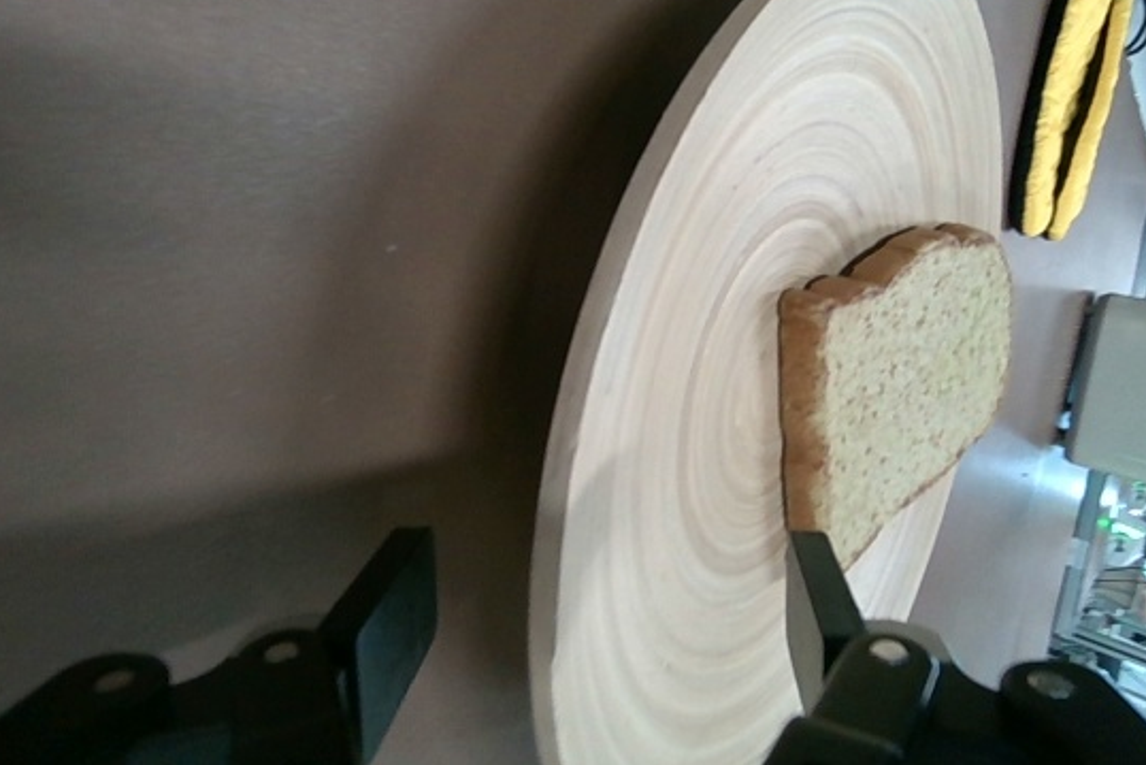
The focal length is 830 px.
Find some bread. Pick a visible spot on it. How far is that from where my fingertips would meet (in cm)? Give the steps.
Where the fingertips would meet: pixel (608, 596), depth ≈ 16.4 cm
Bread: pixel (893, 344), depth ≈ 31.9 cm
Forward = object depth − fingertip depth = 31.9 − 16.4 = 15.5 cm
Right of the fingertips ≈ 10.0 cm
Down from the fingertips ≈ -3.9 cm
Total distance = √(forward² + right² + down²) = √(15.5² + 10.0² + (-3.9)²) = 18.9 cm
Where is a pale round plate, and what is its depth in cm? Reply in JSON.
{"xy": [831, 124], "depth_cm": 27.1}
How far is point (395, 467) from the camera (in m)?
0.174
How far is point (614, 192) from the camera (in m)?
0.220
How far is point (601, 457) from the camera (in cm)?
17.5
